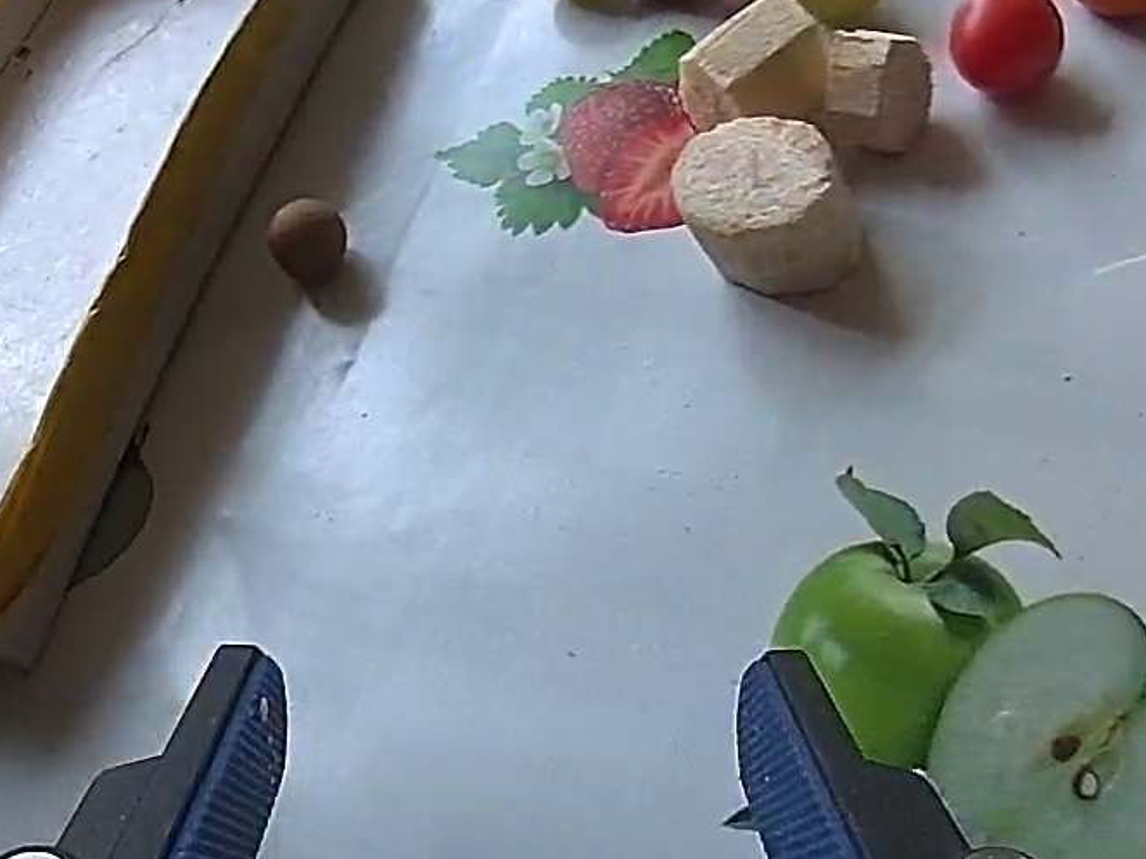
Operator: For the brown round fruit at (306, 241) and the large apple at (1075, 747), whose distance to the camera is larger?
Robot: brown round fruit
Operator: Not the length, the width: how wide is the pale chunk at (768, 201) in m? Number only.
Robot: 0.035
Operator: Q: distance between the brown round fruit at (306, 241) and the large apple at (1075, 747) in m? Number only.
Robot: 0.216
